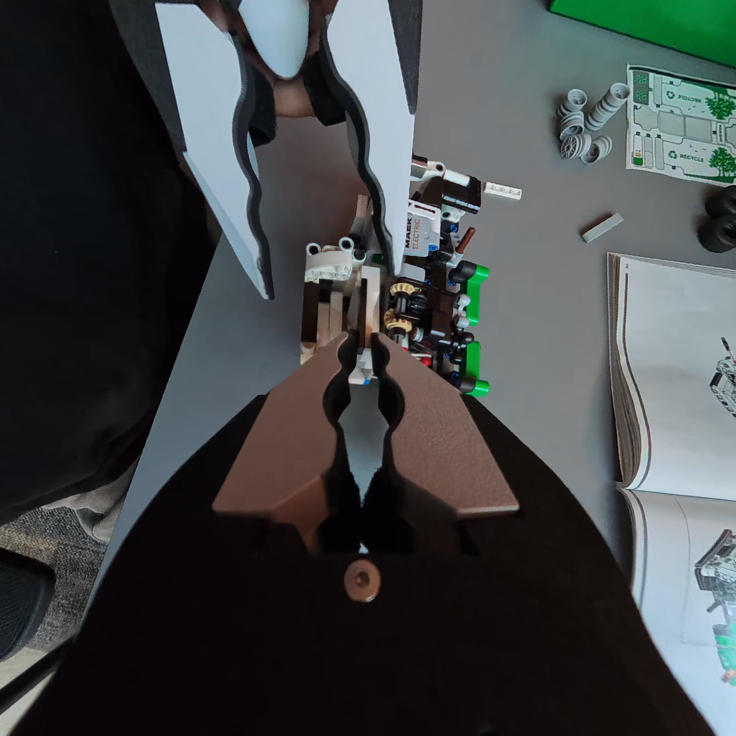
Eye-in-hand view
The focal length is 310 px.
Between the spot at x=475, y=217 and the spot at x=161, y=61, the lens is nearest to the spot at x=161, y=61.
Between the spot at x=735, y=463 and the spot at x=595, y=133, the lens is nearest to the spot at x=735, y=463.
Between the spot at x=658, y=9 and the spot at x=321, y=477, the lens is nearest to the spot at x=321, y=477.
The real-world distance between the spot at x=321, y=477 and the spot at x=475, y=217 is approximately 27 centimetres.
From where the picture was taken, the spot at x=619, y=244 is about 27 centimetres away.
